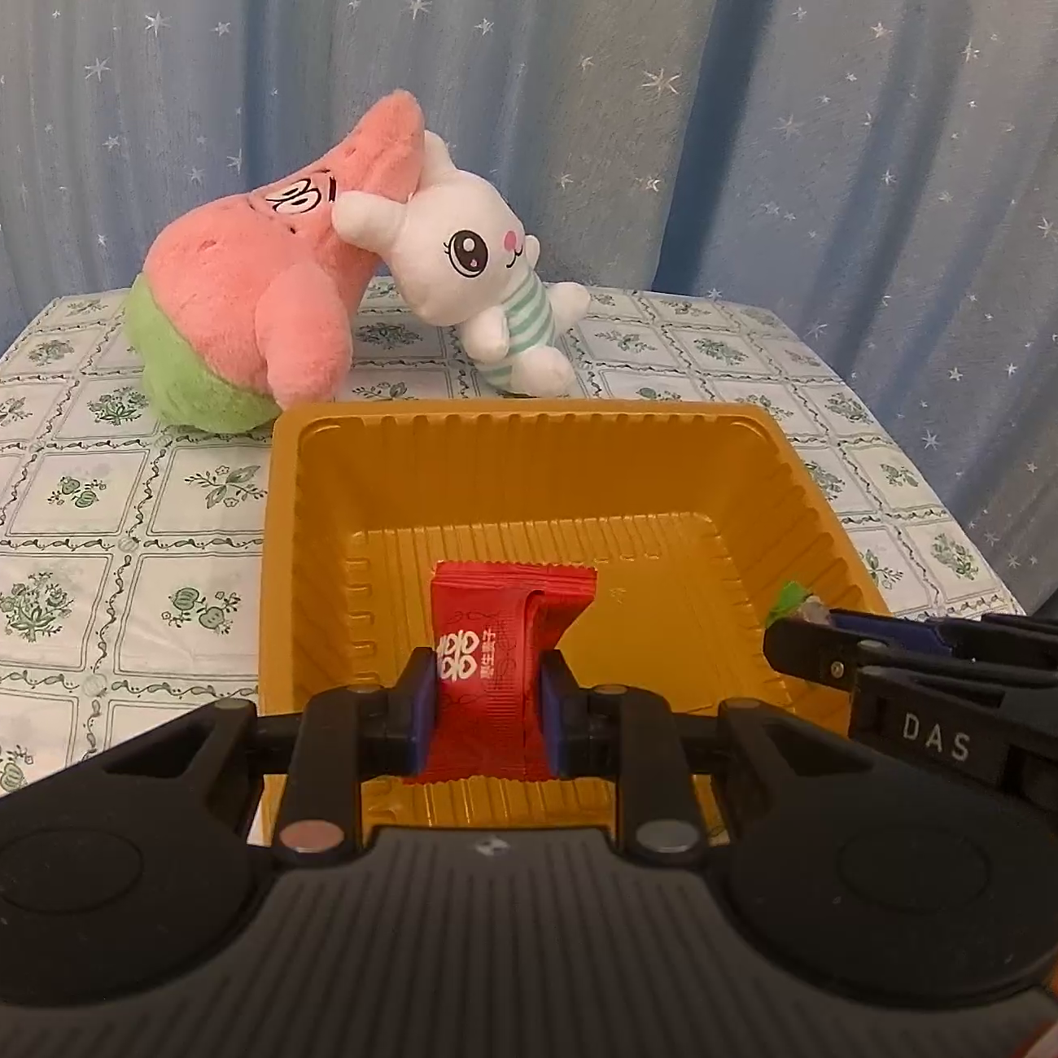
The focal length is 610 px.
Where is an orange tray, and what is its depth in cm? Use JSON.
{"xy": [694, 509], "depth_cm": 35.1}
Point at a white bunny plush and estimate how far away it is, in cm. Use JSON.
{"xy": [459, 255], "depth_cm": 33.3}
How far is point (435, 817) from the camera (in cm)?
22.1
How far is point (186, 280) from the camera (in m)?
0.29
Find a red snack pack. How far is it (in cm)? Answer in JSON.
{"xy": [496, 615], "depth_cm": 14.2}
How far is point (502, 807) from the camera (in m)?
0.23
